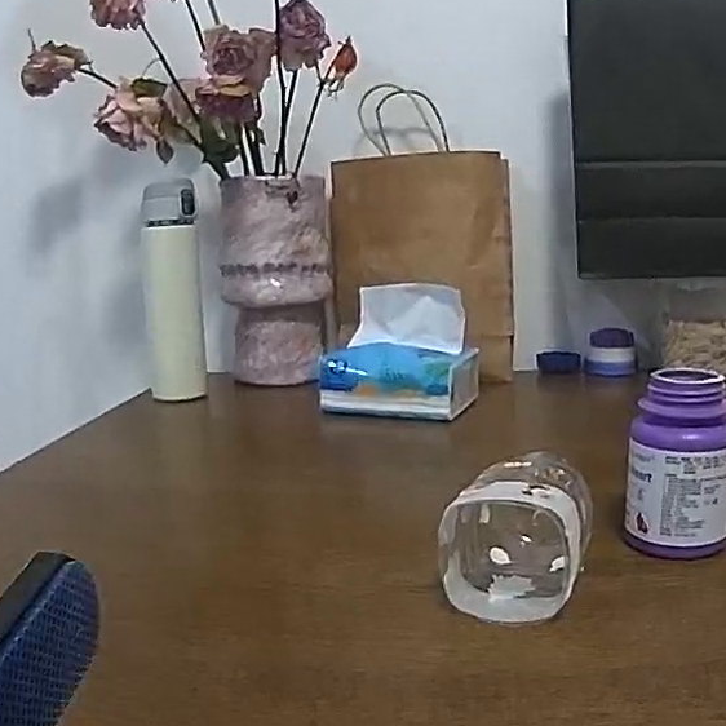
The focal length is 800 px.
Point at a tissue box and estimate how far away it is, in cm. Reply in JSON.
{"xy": [375, 377], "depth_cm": 73.9}
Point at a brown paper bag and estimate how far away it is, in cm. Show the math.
Location: (404, 215)
Edge pixels: (334, 269), (510, 264)
Apparent size = sqrt((510 - 334)^2 + (269 - 264)^2) = 176 px
Actual size: about 20.5 cm
Distance = focal length * actual size / apparent size = 800 * 20.5 / 176 = 93.2 cm
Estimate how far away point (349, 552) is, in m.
0.445
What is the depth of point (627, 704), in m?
0.285
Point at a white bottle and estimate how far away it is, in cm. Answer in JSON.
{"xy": [167, 203], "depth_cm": 79.3}
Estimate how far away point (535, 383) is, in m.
0.908
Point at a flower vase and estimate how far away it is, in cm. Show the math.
Location: (275, 220)
Edge pixels: (221, 280), (331, 280)
Apparent size = 331 - 221 = 110 px
Actual size: about 12.5 cm
Distance = focal length * actual size / apparent size = 800 * 12.5 / 110 = 90.9 cm
